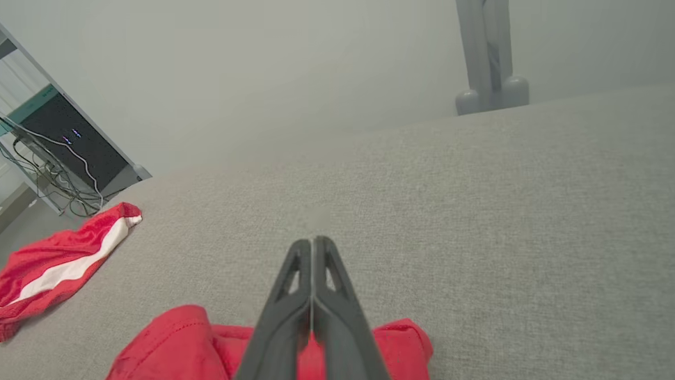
1. I need to know: is pixel (594, 193) nearer the camera than pixel (661, 275) is?
A) No
B) Yes
A) No
2. Which of pixel (147, 14) and pixel (250, 284) is at the front, depth-wise?
A) pixel (147, 14)
B) pixel (250, 284)
B) pixel (250, 284)
3. which one closer to camera, pixel (118, 139) or pixel (96, 40)?
A) pixel (96, 40)
B) pixel (118, 139)
A) pixel (96, 40)
4. How far is it from pixel (661, 275) over to pixel (250, 284)?
A) 0.266 m
B) 0.433 m
A) 0.266 m
5. Measure the straight-line distance from pixel (96, 40) to pixel (118, 139).
A) 0.652 m
B) 0.163 m
C) 0.326 m
C) 0.326 m
